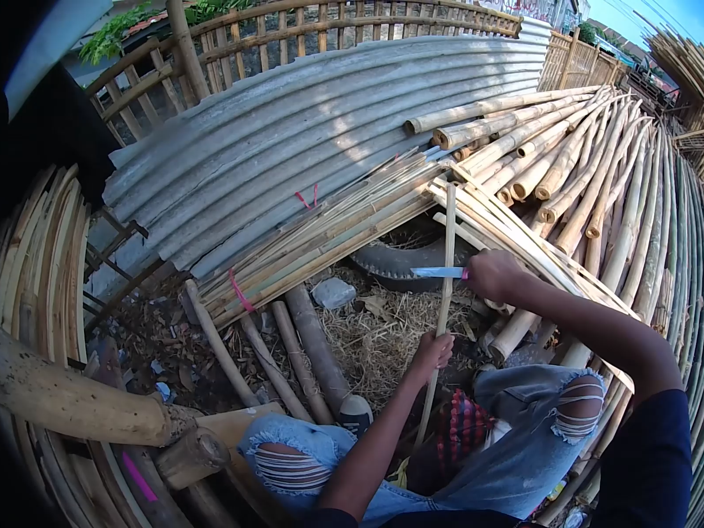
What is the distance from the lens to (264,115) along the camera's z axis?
72.6 centimetres

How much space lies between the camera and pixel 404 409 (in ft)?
1.337

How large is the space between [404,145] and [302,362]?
3.142 feet

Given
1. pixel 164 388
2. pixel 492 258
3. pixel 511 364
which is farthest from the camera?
pixel 164 388

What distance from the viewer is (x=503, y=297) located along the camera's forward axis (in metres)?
0.364

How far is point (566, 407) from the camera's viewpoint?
27.3 cm

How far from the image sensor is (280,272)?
2.822 ft

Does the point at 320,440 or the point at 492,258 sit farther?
the point at 492,258

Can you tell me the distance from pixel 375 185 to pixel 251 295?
0.570 m

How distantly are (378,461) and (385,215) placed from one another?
28.15 inches

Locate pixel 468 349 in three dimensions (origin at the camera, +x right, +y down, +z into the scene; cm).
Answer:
(39.6, 30.0, 84.3)

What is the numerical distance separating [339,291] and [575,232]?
909 millimetres

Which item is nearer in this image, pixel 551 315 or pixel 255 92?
pixel 551 315

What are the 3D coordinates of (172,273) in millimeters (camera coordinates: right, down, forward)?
(-865, 48, 1084)

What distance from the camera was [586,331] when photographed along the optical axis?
25.2cm

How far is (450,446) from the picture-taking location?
0.477 m

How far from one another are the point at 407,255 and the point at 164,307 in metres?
1.069

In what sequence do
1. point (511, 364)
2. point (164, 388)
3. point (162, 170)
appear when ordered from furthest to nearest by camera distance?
point (164, 388)
point (511, 364)
point (162, 170)

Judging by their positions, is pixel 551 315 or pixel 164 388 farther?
pixel 164 388

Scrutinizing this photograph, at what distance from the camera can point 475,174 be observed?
803mm

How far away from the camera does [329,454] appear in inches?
13.64

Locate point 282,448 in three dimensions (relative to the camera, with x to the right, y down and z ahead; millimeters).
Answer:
(-105, 252, 301)

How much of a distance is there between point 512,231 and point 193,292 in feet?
3.548
